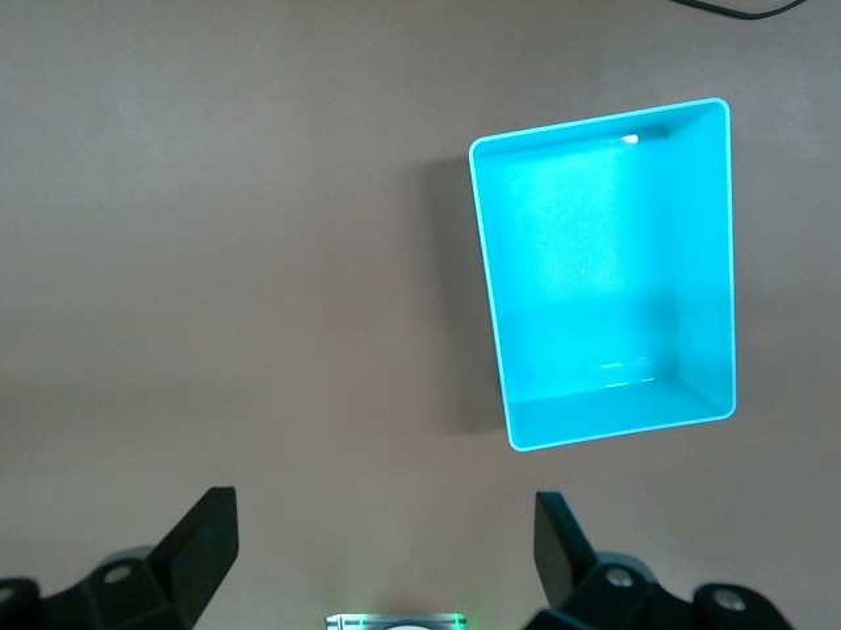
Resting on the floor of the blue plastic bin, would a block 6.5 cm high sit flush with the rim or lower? Yes
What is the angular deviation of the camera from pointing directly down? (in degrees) About 13°
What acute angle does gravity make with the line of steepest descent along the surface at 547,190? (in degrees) About 90°
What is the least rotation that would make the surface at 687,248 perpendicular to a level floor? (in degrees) About 0°
